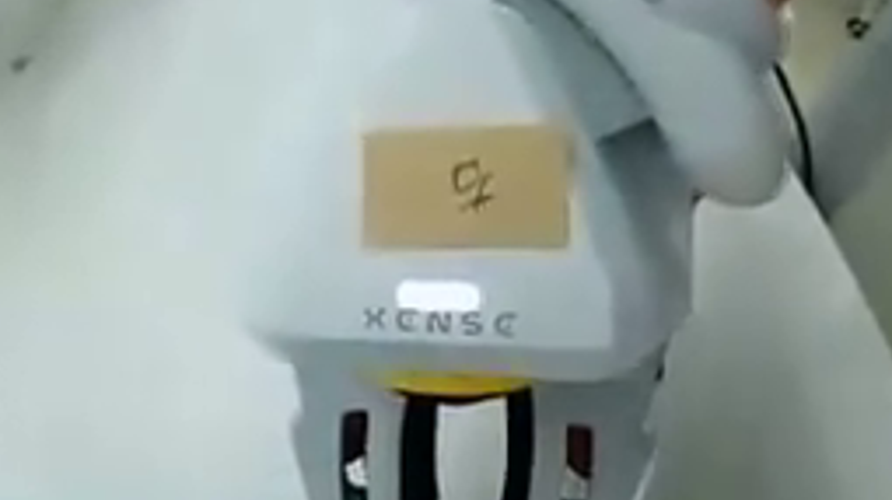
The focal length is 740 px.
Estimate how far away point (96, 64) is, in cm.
45.2
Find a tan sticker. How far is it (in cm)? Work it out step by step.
Position in the image: (446, 187)
Endpoints: (365, 188), (568, 188)
Size in the image = 568 - 365 = 203 px
Physical size ≈ 2.5 cm
Distance from the camera = focal length · physical size / size in the image = 740 · 2.5 / 203 = 9.1 cm
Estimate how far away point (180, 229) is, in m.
0.34
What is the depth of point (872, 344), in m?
0.28
